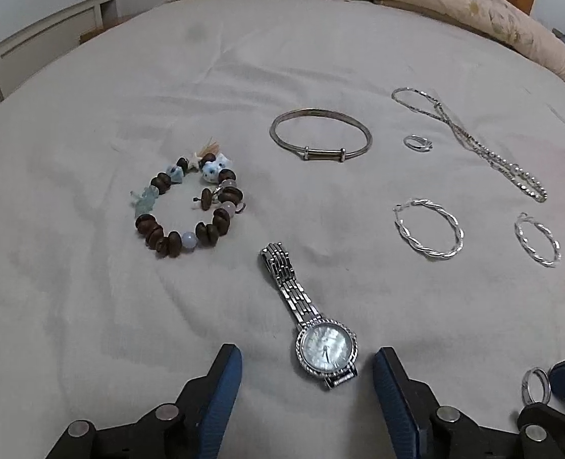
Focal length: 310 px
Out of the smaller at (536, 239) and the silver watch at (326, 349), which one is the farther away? Of the smaller at (536, 239) and the silver watch at (326, 349), the more remote from the camera is the smaller.
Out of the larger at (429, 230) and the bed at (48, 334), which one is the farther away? Of the larger at (429, 230) and the bed at (48, 334), the more remote from the camera is the larger.
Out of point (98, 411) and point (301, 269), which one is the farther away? Of point (98, 411) and point (301, 269), the more remote from the camera is point (301, 269).
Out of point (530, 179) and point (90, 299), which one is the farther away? Of point (530, 179) and point (90, 299), the more remote from the camera is point (530, 179).
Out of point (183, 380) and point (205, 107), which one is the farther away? Of point (183, 380) and point (205, 107), the more remote from the camera is point (205, 107).
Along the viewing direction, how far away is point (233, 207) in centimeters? Point (233, 207) is at a depth of 15.1 centimeters.
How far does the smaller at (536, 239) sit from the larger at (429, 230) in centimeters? distance from the larger at (429, 230) to the smaller at (536, 239) is roughly 8.5 centimeters
